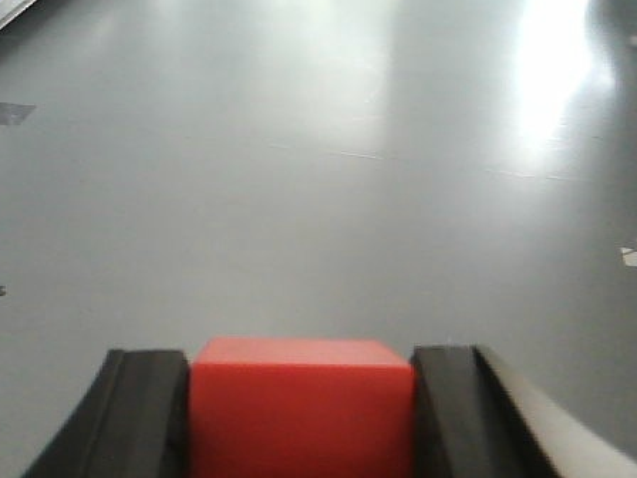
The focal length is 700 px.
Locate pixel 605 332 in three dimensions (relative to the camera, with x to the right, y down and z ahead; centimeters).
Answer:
(61.4, 19.9, 155.1)

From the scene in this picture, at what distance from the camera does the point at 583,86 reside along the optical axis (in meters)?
2.501

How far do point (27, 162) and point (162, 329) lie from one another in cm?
80.7

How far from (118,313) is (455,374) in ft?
4.930

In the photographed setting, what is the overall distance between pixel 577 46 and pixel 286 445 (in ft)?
9.730

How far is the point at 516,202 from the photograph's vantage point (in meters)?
1.916

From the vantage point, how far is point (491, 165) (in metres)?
2.058

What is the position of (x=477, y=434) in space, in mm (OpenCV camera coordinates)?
(21, 26, 95)

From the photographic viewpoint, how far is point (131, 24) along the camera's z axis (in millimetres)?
2815

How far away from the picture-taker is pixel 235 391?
0.335ft

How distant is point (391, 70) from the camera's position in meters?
2.554

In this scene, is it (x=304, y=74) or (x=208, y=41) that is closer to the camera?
(x=304, y=74)

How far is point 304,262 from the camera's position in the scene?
1686mm

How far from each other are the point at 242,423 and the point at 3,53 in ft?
9.219

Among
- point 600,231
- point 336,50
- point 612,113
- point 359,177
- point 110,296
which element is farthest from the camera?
point 336,50

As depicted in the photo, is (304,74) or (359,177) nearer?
(359,177)

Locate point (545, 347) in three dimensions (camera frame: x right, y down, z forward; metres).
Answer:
(0.473, 0.226, 1.506)

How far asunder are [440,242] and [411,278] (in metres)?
0.165

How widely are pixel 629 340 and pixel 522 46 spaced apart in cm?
156.7

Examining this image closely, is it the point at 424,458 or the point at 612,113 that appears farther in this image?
the point at 612,113

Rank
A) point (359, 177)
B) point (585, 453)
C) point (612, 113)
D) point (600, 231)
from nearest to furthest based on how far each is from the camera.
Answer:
point (585, 453), point (600, 231), point (359, 177), point (612, 113)

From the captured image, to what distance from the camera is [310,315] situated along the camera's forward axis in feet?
5.080

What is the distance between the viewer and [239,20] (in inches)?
113.84
